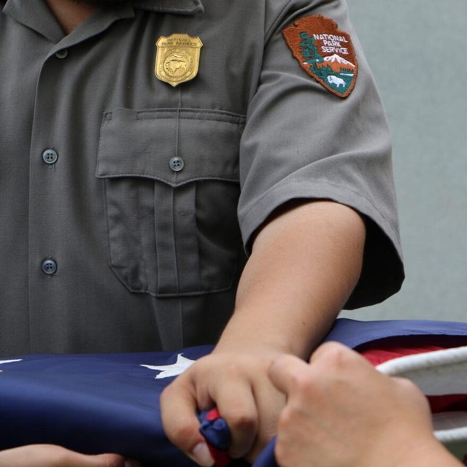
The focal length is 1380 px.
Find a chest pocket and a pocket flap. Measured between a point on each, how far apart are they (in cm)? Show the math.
Chest pocket: at (172, 199), depth: about 123.8 cm
Pocket flap: at (168, 142), depth: about 124.1 cm
Difference in the image plane: about 5.1 cm
Depth difference = 124.1 - 123.8 = 0.3 cm
Total distance = sqrt(difference in the image plane^2 + depth difference^2) = sqrt(5.1^2 + 0.3^2) = 5.1 cm
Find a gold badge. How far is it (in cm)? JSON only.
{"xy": [177, 58], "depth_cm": 123.8}
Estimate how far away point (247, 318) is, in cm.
97.1
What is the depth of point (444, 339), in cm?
93.8
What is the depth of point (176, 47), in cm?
124.5
